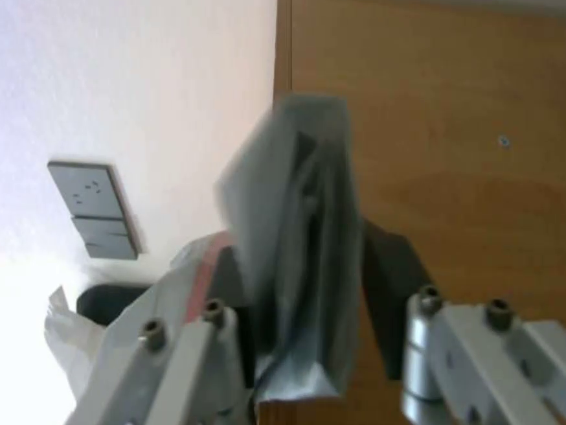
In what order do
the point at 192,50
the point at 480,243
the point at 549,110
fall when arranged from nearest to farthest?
the point at 480,243 → the point at 549,110 → the point at 192,50

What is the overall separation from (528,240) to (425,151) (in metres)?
0.064

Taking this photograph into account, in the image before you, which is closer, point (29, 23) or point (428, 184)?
point (428, 184)

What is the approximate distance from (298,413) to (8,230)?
2.056 ft

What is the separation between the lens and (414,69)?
0.240 meters

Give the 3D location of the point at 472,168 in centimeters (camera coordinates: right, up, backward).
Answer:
(11.5, 2.0, -19.0)

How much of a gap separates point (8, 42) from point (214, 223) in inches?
11.77

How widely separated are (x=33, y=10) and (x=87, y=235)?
293 mm

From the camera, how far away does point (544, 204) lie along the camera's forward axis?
0.592 feet

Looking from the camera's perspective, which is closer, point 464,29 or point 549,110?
point 549,110

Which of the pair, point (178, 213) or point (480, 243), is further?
point (178, 213)

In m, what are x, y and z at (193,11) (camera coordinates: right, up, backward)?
(-0.092, 0.155, -0.324)

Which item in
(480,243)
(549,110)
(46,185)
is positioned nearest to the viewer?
(480,243)

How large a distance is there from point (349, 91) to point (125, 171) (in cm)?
36.2

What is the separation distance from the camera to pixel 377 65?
0.781 ft

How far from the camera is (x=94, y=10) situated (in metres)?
0.323

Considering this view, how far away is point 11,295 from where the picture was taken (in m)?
0.649

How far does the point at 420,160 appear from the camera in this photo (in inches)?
7.42

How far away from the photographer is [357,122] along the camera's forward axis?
0.200m

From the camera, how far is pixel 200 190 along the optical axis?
0.476 m

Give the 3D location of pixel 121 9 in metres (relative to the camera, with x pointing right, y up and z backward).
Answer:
(-0.166, 0.157, -0.323)

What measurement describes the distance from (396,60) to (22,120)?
0.451 m

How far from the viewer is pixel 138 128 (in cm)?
41.1
